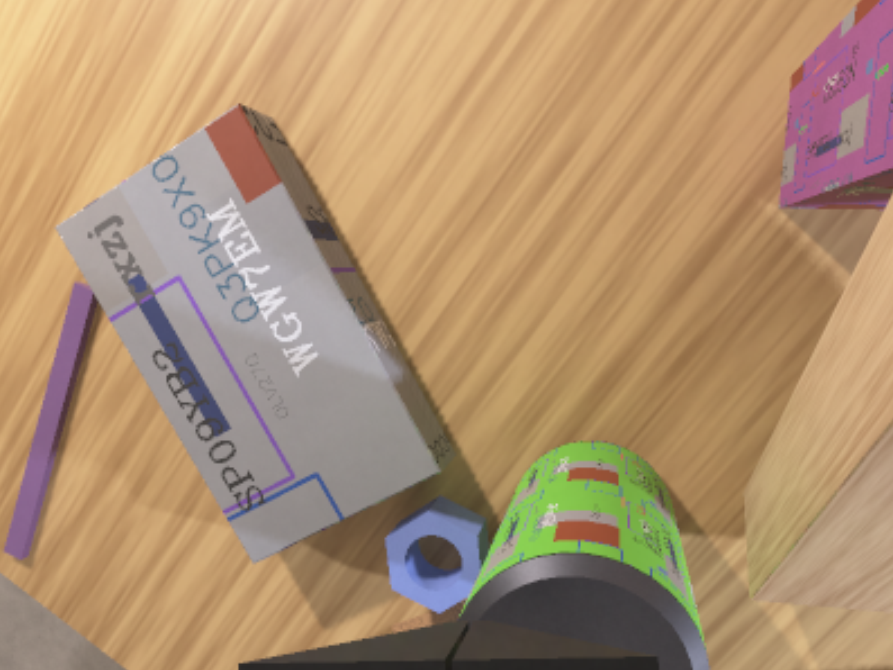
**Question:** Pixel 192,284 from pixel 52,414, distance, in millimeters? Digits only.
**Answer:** 109

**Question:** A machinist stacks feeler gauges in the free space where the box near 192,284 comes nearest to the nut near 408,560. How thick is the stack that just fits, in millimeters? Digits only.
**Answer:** 13

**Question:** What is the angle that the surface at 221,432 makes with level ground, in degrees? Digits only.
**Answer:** 0

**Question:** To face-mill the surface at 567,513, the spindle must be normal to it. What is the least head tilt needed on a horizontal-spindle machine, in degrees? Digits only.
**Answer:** 0

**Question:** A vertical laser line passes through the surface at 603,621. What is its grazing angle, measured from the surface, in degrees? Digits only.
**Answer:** 90

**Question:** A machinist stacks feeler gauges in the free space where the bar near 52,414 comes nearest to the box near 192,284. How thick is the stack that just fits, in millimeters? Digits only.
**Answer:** 16

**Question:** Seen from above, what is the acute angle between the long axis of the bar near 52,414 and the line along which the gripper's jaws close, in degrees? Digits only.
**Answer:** 66

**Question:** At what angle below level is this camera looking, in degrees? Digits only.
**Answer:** 75

